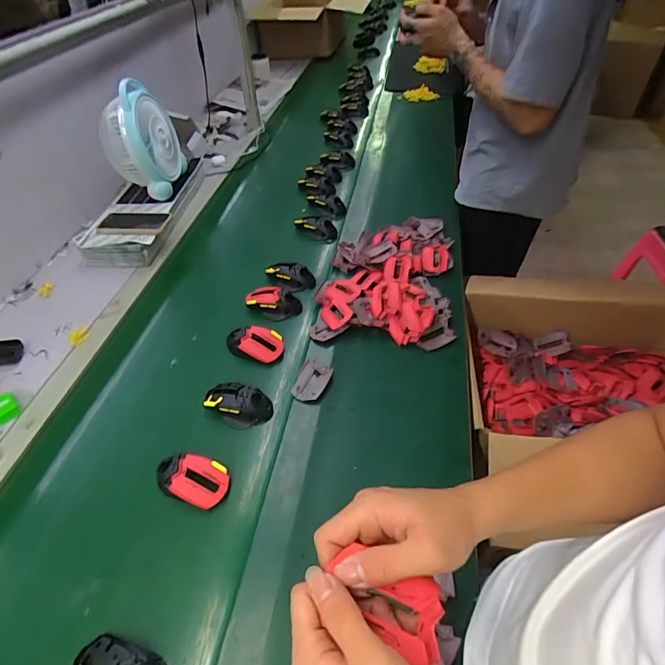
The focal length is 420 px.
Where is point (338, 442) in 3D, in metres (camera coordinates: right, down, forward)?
(0.010, 0.174, 0.658)

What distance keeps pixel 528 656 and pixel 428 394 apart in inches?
17.22

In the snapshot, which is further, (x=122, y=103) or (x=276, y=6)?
(x=276, y=6)

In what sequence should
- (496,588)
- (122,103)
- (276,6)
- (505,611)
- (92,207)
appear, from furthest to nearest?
(276,6) → (92,207) → (122,103) → (496,588) → (505,611)

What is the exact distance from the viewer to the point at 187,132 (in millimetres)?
1223

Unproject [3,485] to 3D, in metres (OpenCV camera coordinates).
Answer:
(-0.496, 0.230, 0.627)

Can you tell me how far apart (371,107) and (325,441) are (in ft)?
4.630

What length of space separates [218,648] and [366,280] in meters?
0.656

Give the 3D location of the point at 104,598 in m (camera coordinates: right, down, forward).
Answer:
(-0.288, 0.335, 0.524)

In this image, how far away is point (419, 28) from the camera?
0.852 meters

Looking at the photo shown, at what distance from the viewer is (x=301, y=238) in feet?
3.457

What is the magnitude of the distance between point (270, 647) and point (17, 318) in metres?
0.810

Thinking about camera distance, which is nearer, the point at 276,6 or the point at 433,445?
the point at 433,445

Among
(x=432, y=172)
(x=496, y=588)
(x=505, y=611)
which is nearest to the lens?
(x=505, y=611)

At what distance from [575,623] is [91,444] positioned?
2.235 feet

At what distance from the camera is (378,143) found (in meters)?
1.390

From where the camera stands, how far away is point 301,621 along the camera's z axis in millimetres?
255

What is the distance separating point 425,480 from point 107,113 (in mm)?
1008

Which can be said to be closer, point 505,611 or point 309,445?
point 505,611

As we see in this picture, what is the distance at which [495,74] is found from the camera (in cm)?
82.4

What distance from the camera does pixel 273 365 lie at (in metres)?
0.770

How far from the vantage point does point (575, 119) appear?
0.875 meters

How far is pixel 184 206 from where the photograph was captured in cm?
114.8
